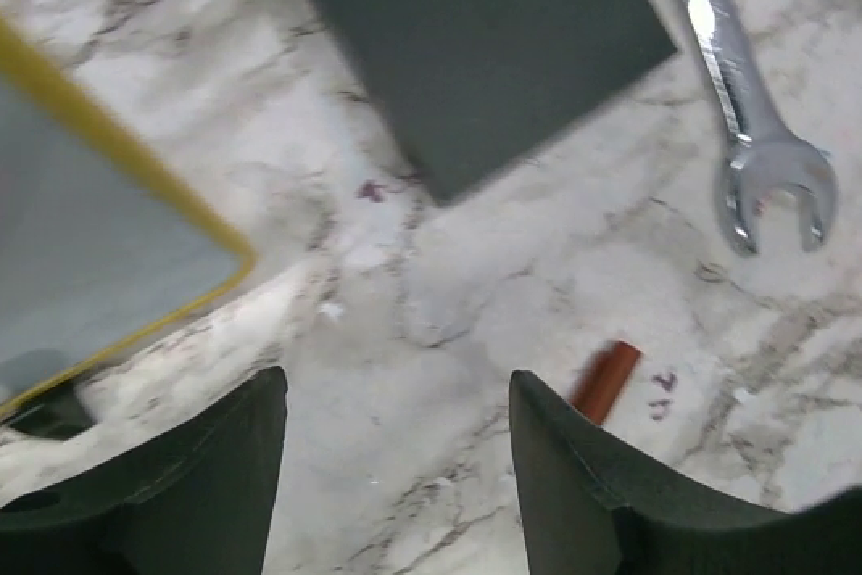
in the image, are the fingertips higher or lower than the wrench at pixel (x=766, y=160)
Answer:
lower
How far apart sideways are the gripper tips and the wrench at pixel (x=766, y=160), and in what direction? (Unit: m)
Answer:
right: 0.140m
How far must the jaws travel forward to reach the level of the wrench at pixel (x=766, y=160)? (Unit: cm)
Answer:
11.9cm
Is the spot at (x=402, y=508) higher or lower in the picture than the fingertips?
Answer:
lower
